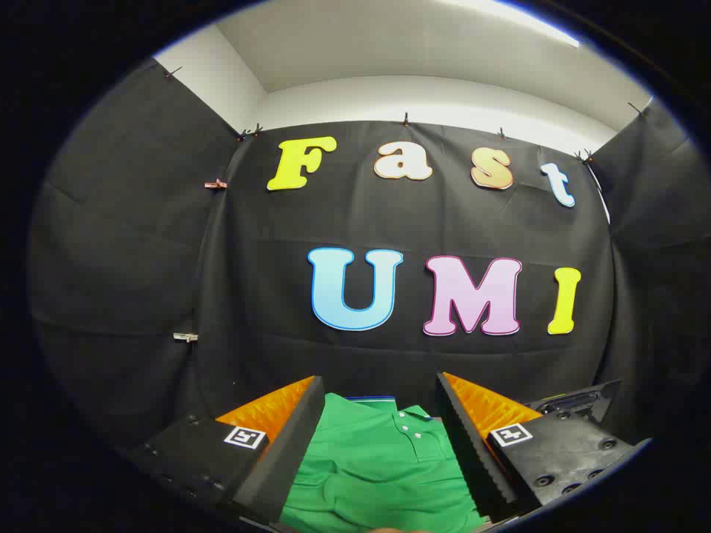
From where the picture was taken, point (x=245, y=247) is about 87.8 cm away.
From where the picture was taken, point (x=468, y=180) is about 82.7 cm away.
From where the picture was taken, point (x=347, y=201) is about 86.2 cm away.
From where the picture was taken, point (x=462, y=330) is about 72.9 cm away.
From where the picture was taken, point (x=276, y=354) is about 80.0 cm away.
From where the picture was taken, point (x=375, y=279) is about 80.1 cm away.
